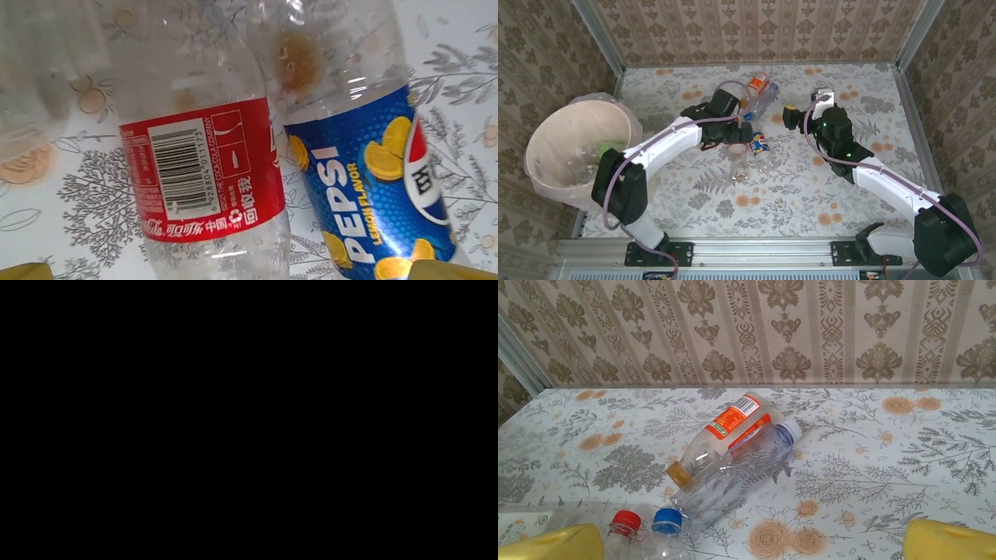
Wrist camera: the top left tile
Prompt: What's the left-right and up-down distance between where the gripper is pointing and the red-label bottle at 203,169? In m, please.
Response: 0.009 m to the left and 0.012 m up

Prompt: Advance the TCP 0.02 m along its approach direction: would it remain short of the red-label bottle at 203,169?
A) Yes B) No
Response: A

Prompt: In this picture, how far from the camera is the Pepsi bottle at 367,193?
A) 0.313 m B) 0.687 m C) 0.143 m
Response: C

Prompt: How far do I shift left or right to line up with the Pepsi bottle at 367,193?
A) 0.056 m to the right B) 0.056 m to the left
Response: A

